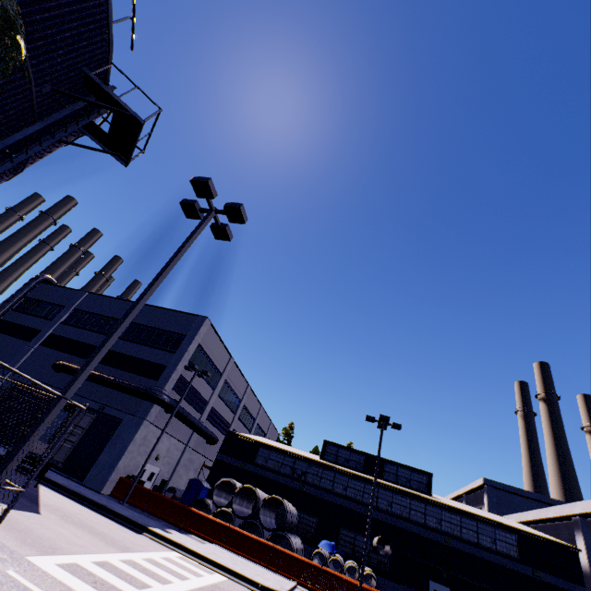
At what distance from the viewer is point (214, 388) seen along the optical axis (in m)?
32.6

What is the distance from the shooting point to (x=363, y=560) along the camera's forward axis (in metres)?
16.4

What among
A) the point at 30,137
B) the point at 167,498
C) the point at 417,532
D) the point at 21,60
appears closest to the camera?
the point at 21,60

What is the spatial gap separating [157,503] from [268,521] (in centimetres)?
802

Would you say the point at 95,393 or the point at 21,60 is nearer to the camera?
the point at 21,60

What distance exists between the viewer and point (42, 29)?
7.25m

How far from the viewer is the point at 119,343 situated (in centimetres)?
2845

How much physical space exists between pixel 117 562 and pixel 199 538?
11371 mm

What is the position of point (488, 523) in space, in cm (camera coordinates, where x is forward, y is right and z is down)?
(2367, 1550, 1823)

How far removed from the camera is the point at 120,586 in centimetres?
791

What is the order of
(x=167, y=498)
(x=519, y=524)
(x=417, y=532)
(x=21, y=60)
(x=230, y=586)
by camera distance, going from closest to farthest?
(x=21, y=60) < (x=230, y=586) < (x=167, y=498) < (x=417, y=532) < (x=519, y=524)

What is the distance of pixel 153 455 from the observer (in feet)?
81.7

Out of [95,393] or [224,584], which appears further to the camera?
[95,393]

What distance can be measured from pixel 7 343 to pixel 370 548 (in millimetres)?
39314

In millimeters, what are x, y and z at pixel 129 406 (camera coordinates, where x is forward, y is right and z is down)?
(24062, -13498, 9061)

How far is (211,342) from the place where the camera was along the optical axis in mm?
30453

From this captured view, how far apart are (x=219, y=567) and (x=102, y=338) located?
2352 centimetres

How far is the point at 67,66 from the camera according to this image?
27.6 feet

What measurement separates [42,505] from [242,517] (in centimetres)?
1216

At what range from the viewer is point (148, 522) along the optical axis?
53.5ft

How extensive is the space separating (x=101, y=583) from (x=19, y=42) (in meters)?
13.5

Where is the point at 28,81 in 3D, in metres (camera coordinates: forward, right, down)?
(7.63, -6.90, -5.52)

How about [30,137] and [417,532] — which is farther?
[417,532]
